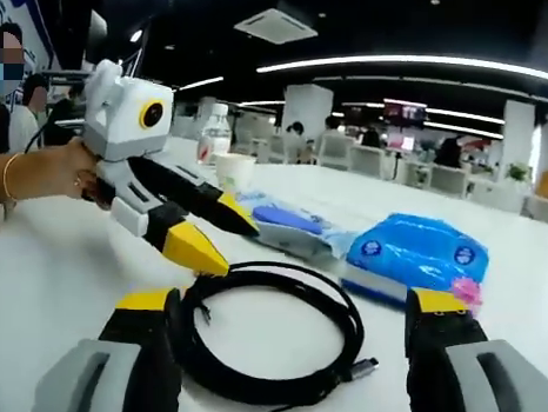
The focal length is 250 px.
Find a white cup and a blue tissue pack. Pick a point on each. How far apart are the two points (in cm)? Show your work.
White cup: at (233, 166), depth ≈ 41.3 cm
Blue tissue pack: at (411, 251), depth ≈ 19.6 cm
Difference in the image plane ≈ 21.8 cm
Depth difference = 41.3 − 19.6 = 21.7 cm
Total distance = √(difference in the image plane² + depth difference²) = √(21.8² + 21.7²) = 30.8 cm
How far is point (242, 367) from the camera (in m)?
0.114
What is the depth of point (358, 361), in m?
0.119
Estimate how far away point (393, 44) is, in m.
3.489
